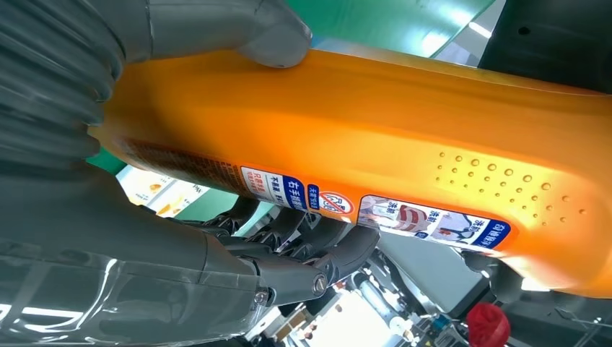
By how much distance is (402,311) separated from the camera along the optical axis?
1525 mm

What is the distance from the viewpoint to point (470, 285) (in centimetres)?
124.7

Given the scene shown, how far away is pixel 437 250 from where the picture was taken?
4.328 feet

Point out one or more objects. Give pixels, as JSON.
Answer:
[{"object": "bottle", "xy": [374, 137]}]

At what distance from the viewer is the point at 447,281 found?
1271 mm
